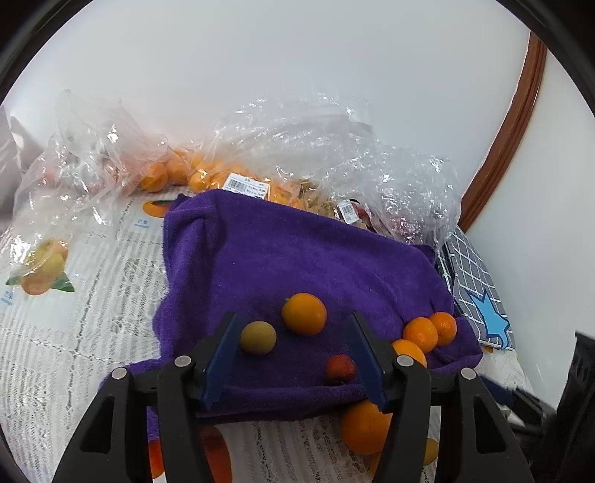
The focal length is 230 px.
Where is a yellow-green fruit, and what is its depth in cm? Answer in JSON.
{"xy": [257, 337], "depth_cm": 14.1}
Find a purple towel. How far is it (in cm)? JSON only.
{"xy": [298, 253], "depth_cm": 25.8}
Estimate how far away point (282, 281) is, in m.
0.216
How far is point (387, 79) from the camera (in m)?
0.299
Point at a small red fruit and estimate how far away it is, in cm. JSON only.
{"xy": [340, 369], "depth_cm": 14.2}
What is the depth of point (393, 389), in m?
0.066
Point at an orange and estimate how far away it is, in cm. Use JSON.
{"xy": [304, 313], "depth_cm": 16.2}
